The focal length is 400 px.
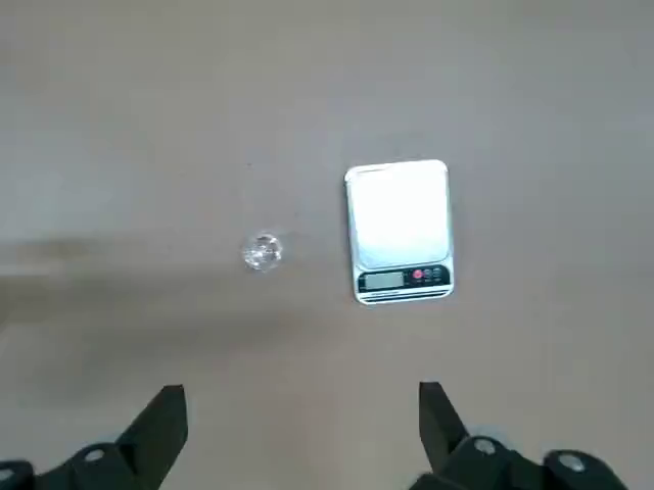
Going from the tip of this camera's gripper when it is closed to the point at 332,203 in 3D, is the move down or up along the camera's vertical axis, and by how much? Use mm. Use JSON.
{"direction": "up", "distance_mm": 119}

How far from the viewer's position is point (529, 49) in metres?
0.573

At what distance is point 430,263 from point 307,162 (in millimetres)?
234

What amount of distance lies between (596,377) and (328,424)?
0.433m

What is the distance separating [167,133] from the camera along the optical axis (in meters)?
0.573

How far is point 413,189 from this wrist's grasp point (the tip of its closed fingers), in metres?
0.444

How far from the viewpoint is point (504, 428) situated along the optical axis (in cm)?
63.0

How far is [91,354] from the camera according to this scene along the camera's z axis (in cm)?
60.3

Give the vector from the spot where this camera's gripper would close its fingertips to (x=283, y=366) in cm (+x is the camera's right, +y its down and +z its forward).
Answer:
(-6.1, 13.2, 45.7)

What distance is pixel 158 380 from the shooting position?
1.999ft

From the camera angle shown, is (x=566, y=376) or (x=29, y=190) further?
(x=566, y=376)

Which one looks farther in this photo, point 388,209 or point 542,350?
point 542,350

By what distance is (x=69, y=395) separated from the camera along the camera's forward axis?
608mm

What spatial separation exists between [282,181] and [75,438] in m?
0.517

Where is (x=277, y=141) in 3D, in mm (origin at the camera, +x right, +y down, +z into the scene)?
(-74, -155, 579)

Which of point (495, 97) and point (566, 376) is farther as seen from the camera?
point (566, 376)

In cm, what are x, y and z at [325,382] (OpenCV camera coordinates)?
(-0.4, 21.2, 61.6)

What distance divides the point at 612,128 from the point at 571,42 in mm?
141

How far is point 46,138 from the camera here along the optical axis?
569mm

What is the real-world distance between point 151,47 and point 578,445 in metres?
0.898

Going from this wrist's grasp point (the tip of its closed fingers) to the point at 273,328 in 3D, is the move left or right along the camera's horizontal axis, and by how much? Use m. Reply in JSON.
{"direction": "left", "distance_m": 0.076}

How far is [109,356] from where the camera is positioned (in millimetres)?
604

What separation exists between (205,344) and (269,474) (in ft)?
0.769

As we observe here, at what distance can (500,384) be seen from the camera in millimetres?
623

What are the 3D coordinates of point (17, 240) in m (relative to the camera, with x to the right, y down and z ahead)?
(-0.461, -0.010, 0.583)
